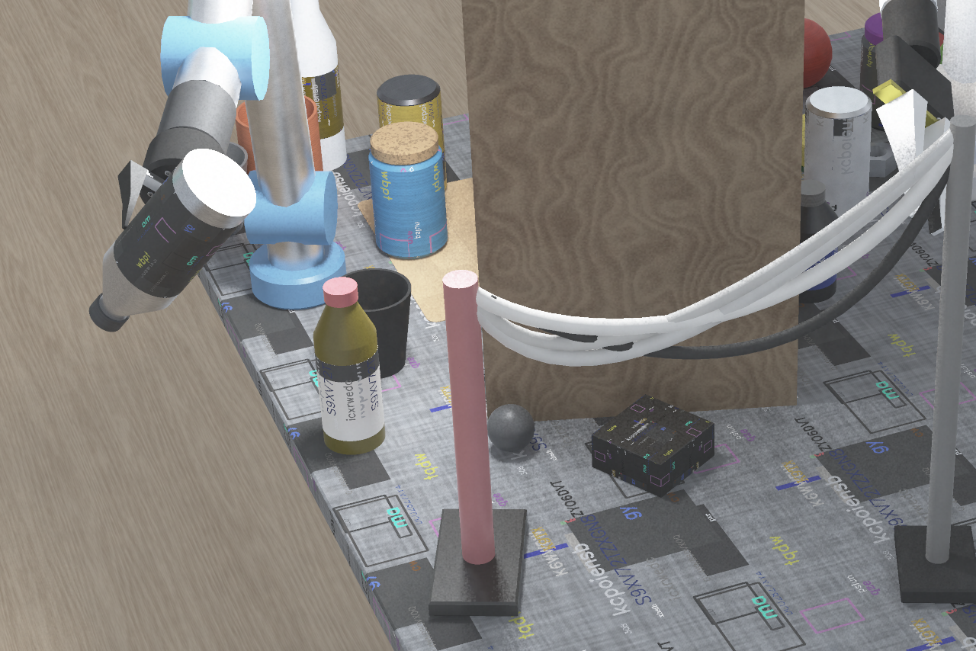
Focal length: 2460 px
The distance of the ball at pixel [510, 428] from the jar at pixel [408, 190] is about 0.36 m.
The distance of the spot at pixel [775, 84] from the bottle at pixel [172, 237] is about 0.53 m.
The distance of the spot at pixel [927, 524] from the spot at pixel [396, 190] is about 0.69 m.
The distance of the spot at pixel [92, 288] from the spot at pixel [277, 206] is about 1.38 m.
The distance of the spot at pixel [559, 14] from the spot at pixel [130, 366] is about 1.63 m.
Of the spot at pixel [277, 206] and the bottle at pixel [172, 237], the one nearer the lens is the bottle at pixel [172, 237].
The camera is separated from the jar at pixel [408, 190] by 2.44 m.
The range from the camera to the ball at pixel [510, 428] is 2.17 m.
